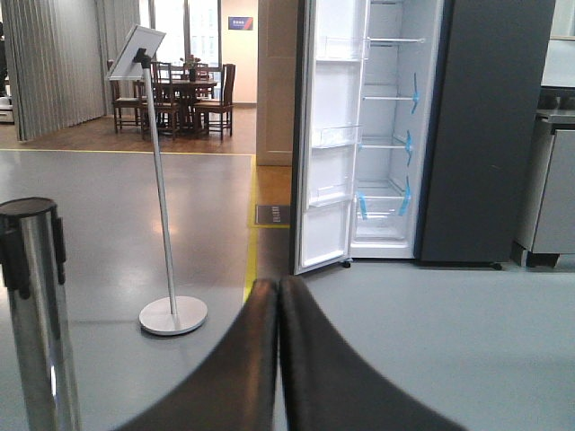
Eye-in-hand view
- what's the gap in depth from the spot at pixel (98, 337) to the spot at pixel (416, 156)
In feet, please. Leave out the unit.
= 1.9
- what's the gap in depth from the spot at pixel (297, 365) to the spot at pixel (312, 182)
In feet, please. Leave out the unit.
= 6.4
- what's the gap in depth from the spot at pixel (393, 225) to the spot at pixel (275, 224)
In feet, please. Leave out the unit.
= 1.7
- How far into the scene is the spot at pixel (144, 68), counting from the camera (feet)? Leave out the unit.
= 5.3
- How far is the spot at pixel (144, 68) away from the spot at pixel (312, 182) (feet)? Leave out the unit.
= 2.8
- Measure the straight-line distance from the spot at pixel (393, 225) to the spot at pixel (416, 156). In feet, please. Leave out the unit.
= 1.3
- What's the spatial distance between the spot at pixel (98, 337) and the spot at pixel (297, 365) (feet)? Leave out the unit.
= 6.1
